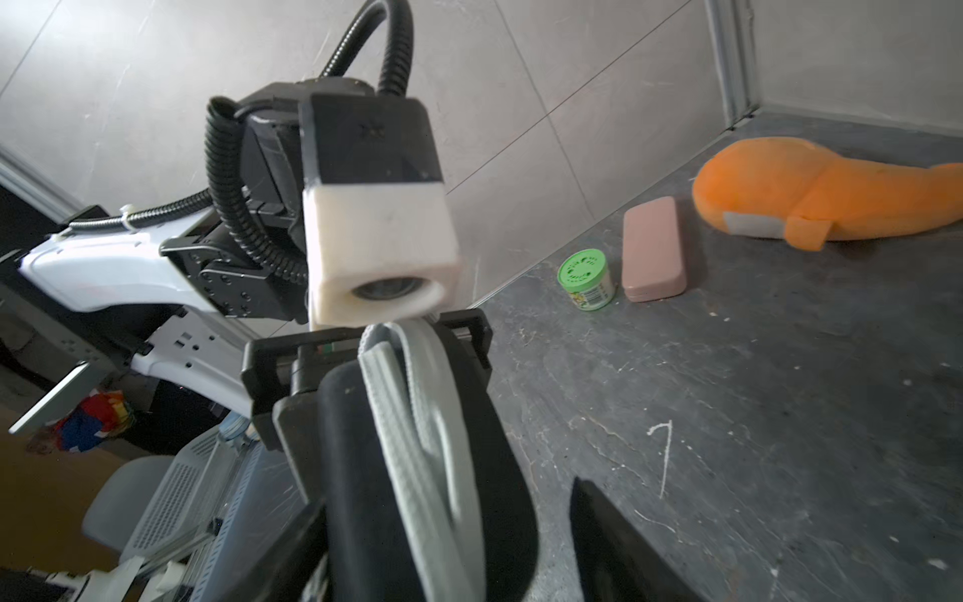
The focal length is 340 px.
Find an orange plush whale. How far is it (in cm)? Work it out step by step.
Position in the image: (808, 191)
Edge pixels: (820, 250), (834, 152)
Apparent size = √((834 − 820)² + (250 − 152)²) = 99 px
True size ≈ 9.6 cm
Depth = focal length × true size ÷ apparent size = 340 × 9.6 ÷ 99 = 33.0 cm
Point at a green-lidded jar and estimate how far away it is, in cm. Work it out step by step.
Position in the image: (585, 277)
Edge pixels: (576, 252), (595, 310)
Apparent size = √((595 − 576)² + (310 − 252)²) = 61 px
True size ≈ 8.1 cm
Depth = focal length × true size ÷ apparent size = 340 × 8.1 ÷ 61 = 45.1 cm
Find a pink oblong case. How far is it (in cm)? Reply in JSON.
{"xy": [653, 249], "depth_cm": 43.7}
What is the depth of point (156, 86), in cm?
50.3
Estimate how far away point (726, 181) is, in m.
0.37
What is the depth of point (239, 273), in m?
0.19
